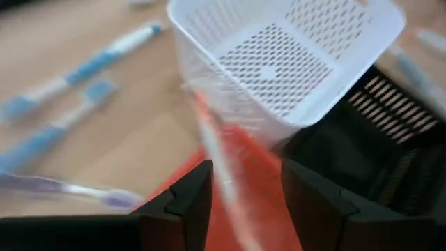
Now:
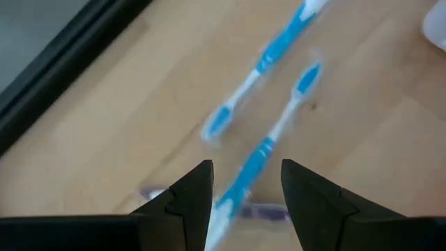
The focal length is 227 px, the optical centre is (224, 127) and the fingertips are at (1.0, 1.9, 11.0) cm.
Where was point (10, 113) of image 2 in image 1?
out of view
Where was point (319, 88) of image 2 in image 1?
[108, 100]
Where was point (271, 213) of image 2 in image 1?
[28, 182]
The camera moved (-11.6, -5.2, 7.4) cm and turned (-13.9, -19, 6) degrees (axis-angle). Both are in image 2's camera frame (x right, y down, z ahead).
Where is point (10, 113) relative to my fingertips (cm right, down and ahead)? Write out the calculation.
Same point in image 1: out of view, so can't triangulate
Depth by eye ≈ 19.2 cm
Right of the camera ≈ -18.4 cm
Down from the camera ≈ -1.2 cm
Offset = (right, down, depth) - fingertips = (-18.4, -1.2, 19.2) - (1.0, 1.9, 11.0) = (-19.4, -3.1, 8.2) cm
Would the fingertips close on that exact spot? no
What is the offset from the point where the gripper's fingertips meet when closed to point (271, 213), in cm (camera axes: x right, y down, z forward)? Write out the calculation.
Same point in image 1: (28, 182)
Lens distortion: small
With the camera's turn undone = (28, 182) rotated by (13.9, 19, -6) degrees = (139, 133)
Disparity in x = 139 - 271 = -132 px
Pixels from centre = 139 - 224 = -85 px
Depth = (focal length · move right - pixels from centre · move ahead) / disparity = (227 · (-11.6) - (-85) · 7.4) / (-132) = (-2633.2 - (-629)) / (-132) = -2004.2 / (-132) = 15.2 cm
Right of the camera = (x - centre x) · depth / focal length = (271 - 224) · 15.2 / 227 = 3.1 cm
Down from the camera = (y - centre y) · depth / focal length = (213 - 127) · 15.2 / 227 = 5.8 cm
Offset = (right, down, depth) - fingertips = (3.1, 5.8, 15.2) - (1.0, 1.9, 11.0) = (2.1, 3.9, 4.2) cm
Would the fingertips close on that exact spot? no
